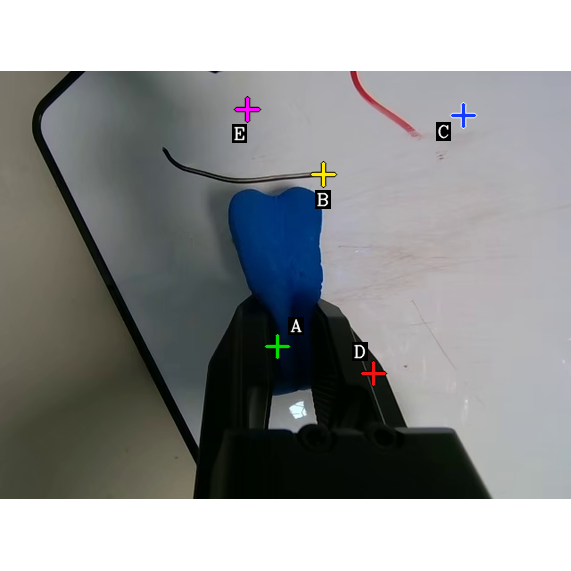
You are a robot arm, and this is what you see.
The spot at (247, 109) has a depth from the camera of 15.5 cm.
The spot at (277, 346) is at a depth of 11.1 cm.
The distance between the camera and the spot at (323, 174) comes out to 15.4 cm.
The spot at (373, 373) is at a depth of 9.1 cm.
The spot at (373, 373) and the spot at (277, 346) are 3.2 cm apart.
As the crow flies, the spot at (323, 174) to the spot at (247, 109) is 4.5 cm.
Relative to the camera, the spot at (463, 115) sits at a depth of 14.3 cm.
